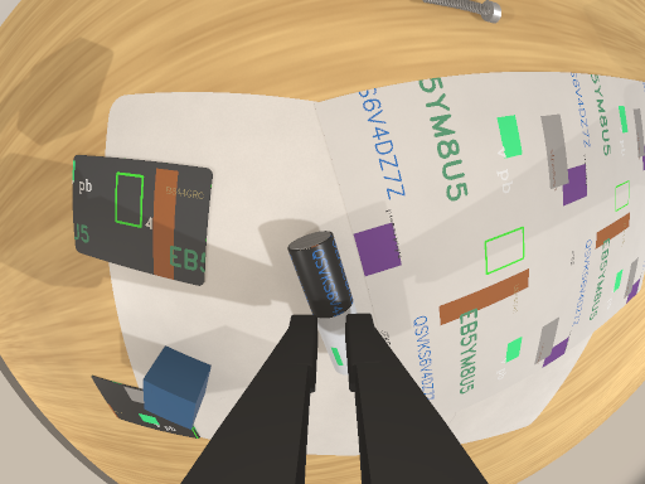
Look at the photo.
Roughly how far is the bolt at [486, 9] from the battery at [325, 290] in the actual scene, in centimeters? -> 14.5 cm
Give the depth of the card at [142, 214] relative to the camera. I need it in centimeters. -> 10.6 cm
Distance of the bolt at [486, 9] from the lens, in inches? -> 2.9 in
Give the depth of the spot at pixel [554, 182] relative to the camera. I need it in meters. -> 0.108 m
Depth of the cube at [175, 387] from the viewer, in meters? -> 0.108 m
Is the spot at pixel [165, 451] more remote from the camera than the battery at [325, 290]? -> yep
